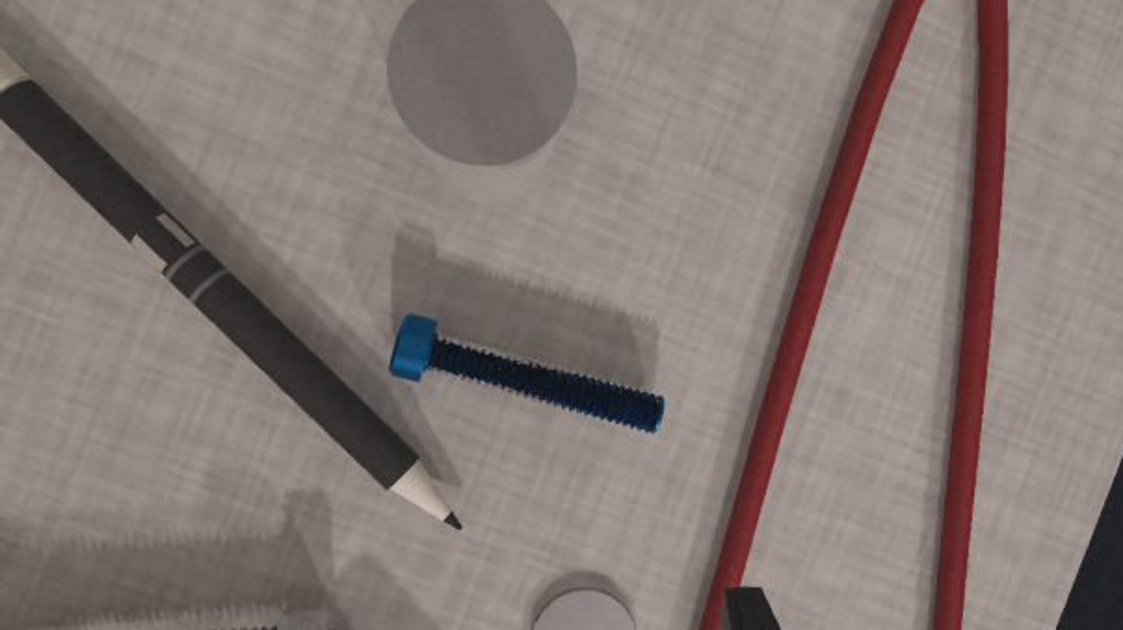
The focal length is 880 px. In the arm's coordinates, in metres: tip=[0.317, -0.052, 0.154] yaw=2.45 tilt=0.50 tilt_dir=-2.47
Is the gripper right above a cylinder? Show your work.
Cylinder: pixel (482, 84)
Spot straight below the gripper: (382, 480)
Error right in the image ~ 0.021 m
Error up in the image ~ 0.065 m
Image right, in the arm's axes = (cos(yaw), sin(yaw)) = (cos(2.45), sin(2.45)) = (-0.770, 0.638)
Image up, in the arm's axes = (-sin(yaw), cos(yaw)) = (-0.638, -0.770)
Move = error right * image right + error up * image up = 0.021 * (-0.770, 0.638) + 0.065 * (-0.638, -0.770) = (-0.058, -0.037) m
New position = tip + move = (0.317, -0.052) + (-0.058, -0.037) = (0.259, -0.089) m
Length of the move = sqrt((-0.058)**2 + (-0.037)**2) = 0.069 m
Lined up (within 0.02 m)? 0.069 >= 0.02, so no
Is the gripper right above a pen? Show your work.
Pen: pixel (214, 288)
Spot straight below the gripper: (382, 480)
Error right in the image ~ -0.028 m
Error up in the image ~ 0.039 m
Image right, in the arm's axes = (cos(yaw), sin(yaw)) = (cos(2.45), sin(2.45)) = (-0.770, 0.638)
Image up, in the arm's axes = (-sin(yaw), cos(yaw)) = (-0.638, -0.770)
Move = error right * image right + error up * image up = -0.028 * (-0.770, 0.638) + 0.039 * (-0.638, -0.770) = (-0.003, -0.048) m
New position = tip + move = (0.317, -0.052) + (-0.003, -0.048) = (0.314, -0.100) m
Length of the move = sqrt((-0.003)**2 + (-0.048)**2) = 0.048 m
Lined up (within 0.02 m)? 0.048 >= 0.02, so no
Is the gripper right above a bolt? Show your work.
Bolt: pixel (530, 378)
Spot straight below the gripper: (382, 480)
Error right in the image ~ 0.030 m
Error up in the image ~ 0.021 m
Image right, in the arm's axes = (cos(yaw), sin(yaw)) = (cos(2.45), sin(2.45)) = (-0.770, 0.638)
Image up, in the arm's axes = (-sin(yaw), cos(yaw)) = (-0.638, -0.770)
Move = error right * image right + error up * image up = 0.030 * (-0.770, 0.638) + 0.021 * (-0.638, -0.770) = (-0.036, 0.003) m
New position = tip + move = (0.317, -0.052) + (-0.036, 0.003) = (0.281, -0.049) m
Length of the move = sqrt((-0.036)**2 + 0.003**2) = 0.036 m
Lined up (within 0.02 m)? 0.036 >= 0.02, so no
